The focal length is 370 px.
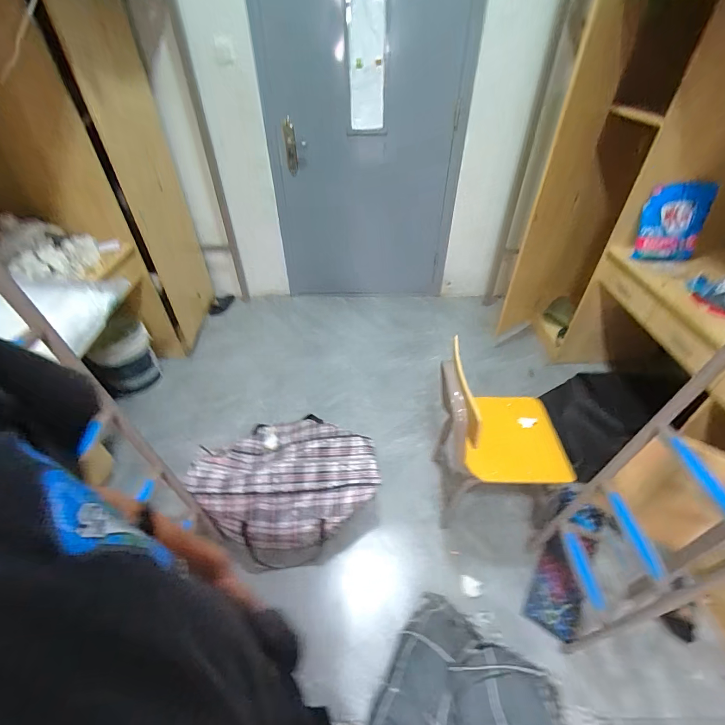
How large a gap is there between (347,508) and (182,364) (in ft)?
4.783

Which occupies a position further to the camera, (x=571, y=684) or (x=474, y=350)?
(x=474, y=350)

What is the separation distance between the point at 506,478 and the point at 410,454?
0.552 metres

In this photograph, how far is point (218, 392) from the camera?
6.571 feet

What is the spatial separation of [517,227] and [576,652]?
86.08 inches

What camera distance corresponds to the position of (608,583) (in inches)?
50.94

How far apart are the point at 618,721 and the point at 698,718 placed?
0.260 metres

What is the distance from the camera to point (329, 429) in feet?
5.006

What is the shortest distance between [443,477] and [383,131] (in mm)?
2027

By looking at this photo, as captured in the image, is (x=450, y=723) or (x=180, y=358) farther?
(x=180, y=358)

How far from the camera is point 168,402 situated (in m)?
1.907

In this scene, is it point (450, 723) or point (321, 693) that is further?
point (321, 693)

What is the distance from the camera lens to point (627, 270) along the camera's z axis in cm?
165.8

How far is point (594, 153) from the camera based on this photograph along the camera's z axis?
75.60 inches

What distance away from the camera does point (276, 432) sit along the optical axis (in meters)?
1.572

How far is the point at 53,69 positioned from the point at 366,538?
2.116 m

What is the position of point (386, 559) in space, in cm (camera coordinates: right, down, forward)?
(9.2, 76.3, 142.3)

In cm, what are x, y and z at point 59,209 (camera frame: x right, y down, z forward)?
(-131.6, -66.6, 160.2)

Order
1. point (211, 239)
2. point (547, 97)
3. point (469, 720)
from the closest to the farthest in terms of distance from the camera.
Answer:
point (469, 720), point (547, 97), point (211, 239)

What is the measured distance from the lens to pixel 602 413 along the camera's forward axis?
181.4 centimetres

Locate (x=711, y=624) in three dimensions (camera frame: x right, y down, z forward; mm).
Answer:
(1118, 841, 1181)

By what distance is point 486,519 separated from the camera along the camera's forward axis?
1.485 metres

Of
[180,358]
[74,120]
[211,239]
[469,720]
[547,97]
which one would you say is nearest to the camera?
[469,720]
